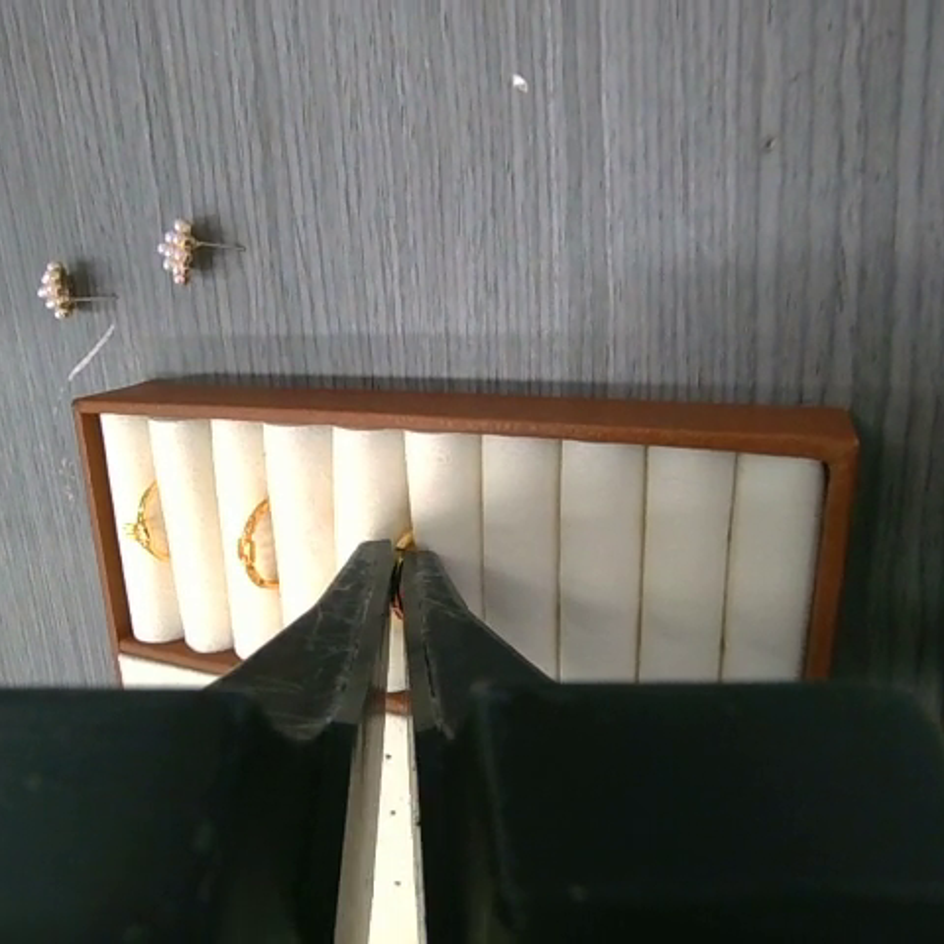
> For a person standing where the camera is and facing the same way, which hand, left or right, is farther from the jewelry tray near (634, 541)? Answer in JSON.
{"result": "left"}
> Of the two upright gridlines in a rule-of-thirds overlay, which one, left or right, is closer to the jewelry tray near (634, 541)? Answer in JSON.
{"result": "right"}
